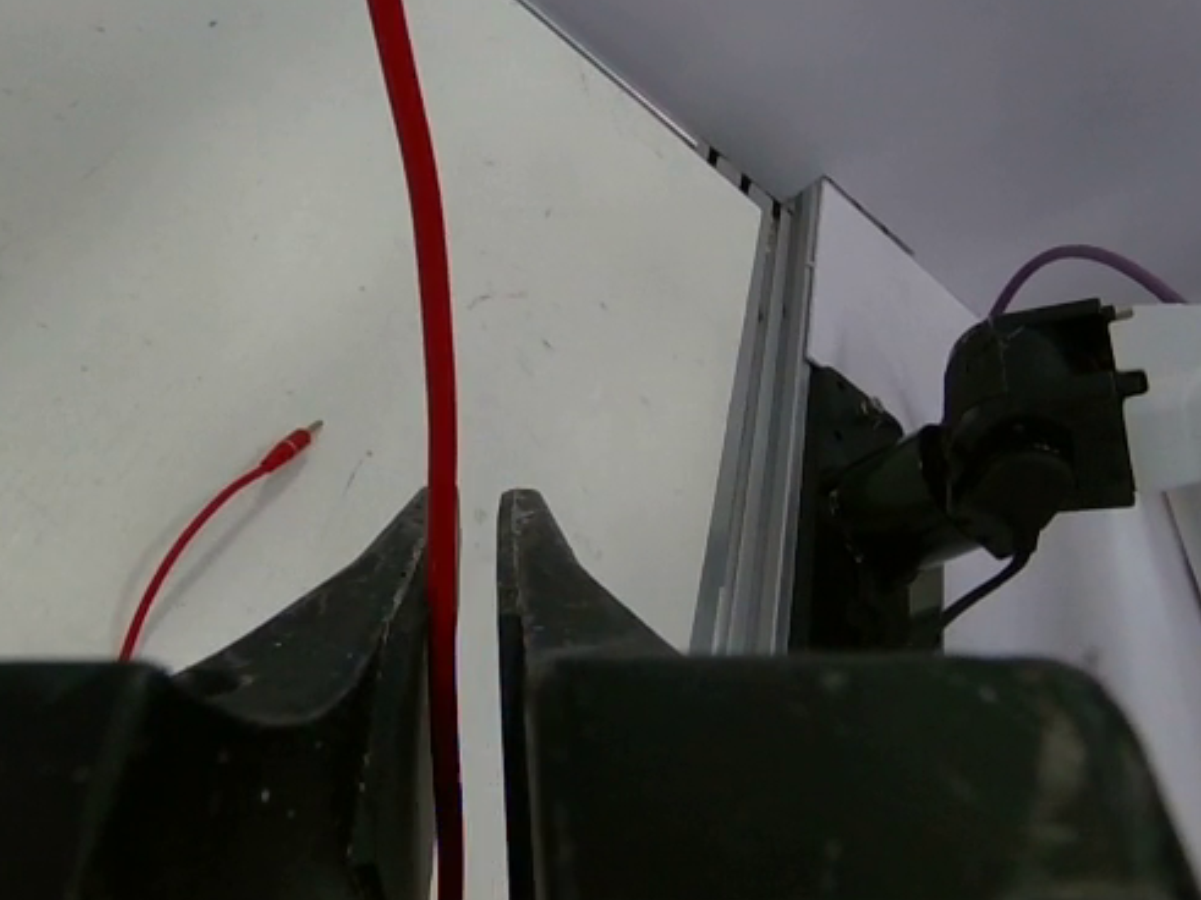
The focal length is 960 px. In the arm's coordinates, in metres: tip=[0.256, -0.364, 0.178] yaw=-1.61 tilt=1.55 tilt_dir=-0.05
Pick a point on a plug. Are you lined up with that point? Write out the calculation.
Plug: at (306, 436)
Where the gripper would land if lowered vertically: (157, 771)
Offset right in the image ≈ 0.023 m
Offset up in the image ≈ 0.114 m
Image right, in the arm's axes = (cos(yaw), sin(yaw)) = (cos(-1.61), sin(-1.61)) = (-0.039, -0.999)
Image up, in the arm's axes = (-sin(yaw), cos(yaw)) = (0.999, -0.039)
Move = offset right * image right + offset up * image up = 0.023 * (-0.039, -0.999) + 0.114 * (0.999, -0.039) = (0.113, -0.027) m
Target = tip + move = (0.256, -0.364) + (0.113, -0.027) = (0.369, -0.391) m
Distance to move = sqrt(0.113^2 + (-0.027)^2) = 0.116 m
Lined up (within 0.02 m)? 0.116 >= 0.02, so no
